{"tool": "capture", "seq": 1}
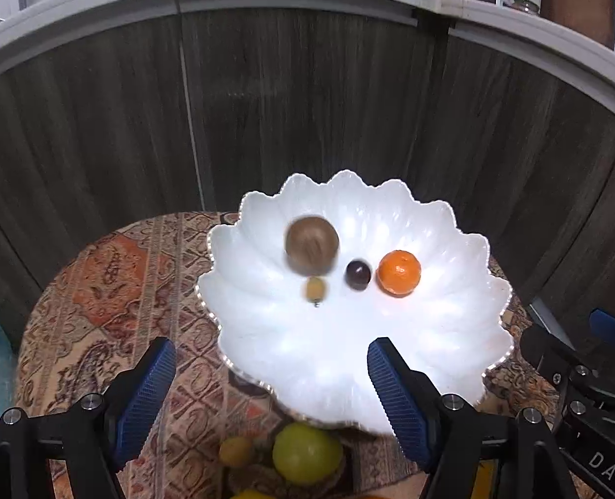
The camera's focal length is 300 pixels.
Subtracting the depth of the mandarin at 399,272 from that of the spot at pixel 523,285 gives 12 cm.
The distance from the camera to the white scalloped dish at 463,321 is 27 cm.
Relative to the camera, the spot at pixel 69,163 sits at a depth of 35 cm.
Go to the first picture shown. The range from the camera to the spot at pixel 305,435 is 17 cm.
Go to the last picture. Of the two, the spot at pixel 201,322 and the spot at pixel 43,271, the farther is the spot at pixel 43,271.
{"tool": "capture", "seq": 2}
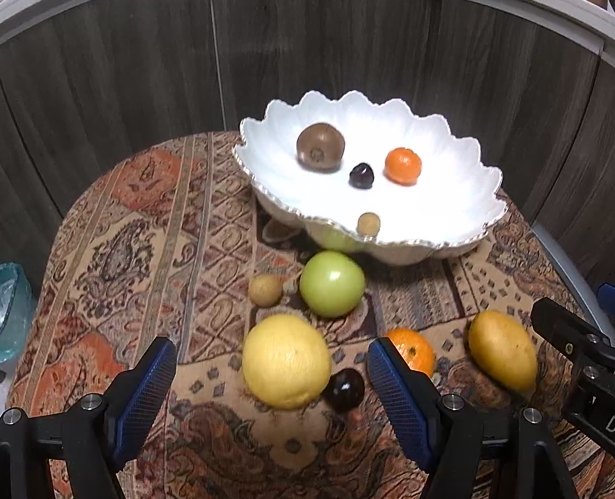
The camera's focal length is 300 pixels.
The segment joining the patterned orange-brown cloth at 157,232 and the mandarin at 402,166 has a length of 28 cm.
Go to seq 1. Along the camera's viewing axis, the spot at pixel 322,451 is 17 cm out.
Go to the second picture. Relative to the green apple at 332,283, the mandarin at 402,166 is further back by 12 cm.
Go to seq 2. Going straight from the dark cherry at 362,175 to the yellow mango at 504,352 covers 22 cm.
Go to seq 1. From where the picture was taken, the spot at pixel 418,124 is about 56 cm away.
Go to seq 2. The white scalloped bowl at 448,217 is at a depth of 31 cm.
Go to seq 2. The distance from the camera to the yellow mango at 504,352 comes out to 18 cm.
